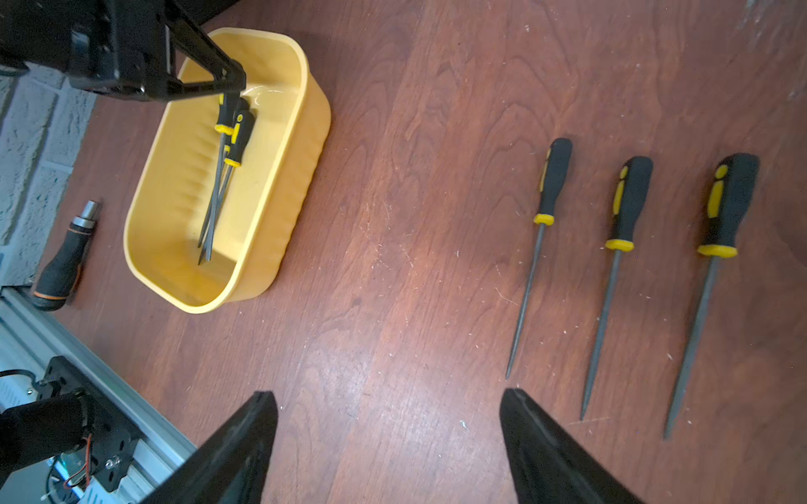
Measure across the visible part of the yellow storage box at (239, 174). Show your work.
Real size ~ 17.2 cm
Edge pixels: (153, 144), (304, 198)
Size in pixels = sqrt((304 - 153)**2 + (198 - 144)**2) = 160 px
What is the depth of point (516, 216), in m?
0.228
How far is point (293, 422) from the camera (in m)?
0.273
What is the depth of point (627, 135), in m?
0.210
